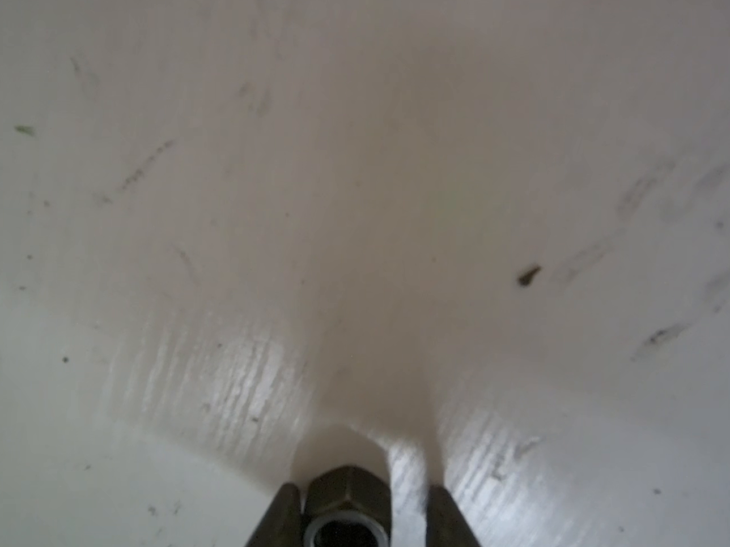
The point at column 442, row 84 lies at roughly 6.9 centimeters from the camera.
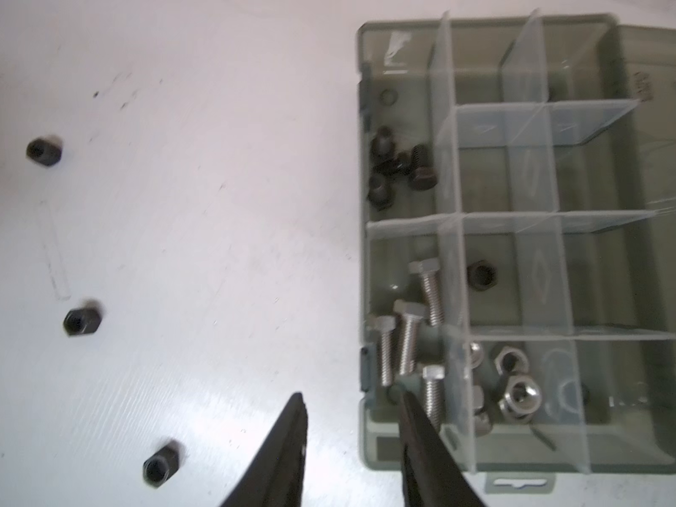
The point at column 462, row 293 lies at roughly 17.6 centimeters from the camera.
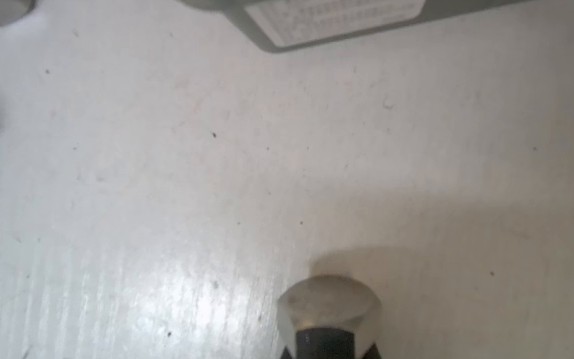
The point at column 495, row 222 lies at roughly 8.6 centimeters from the camera.
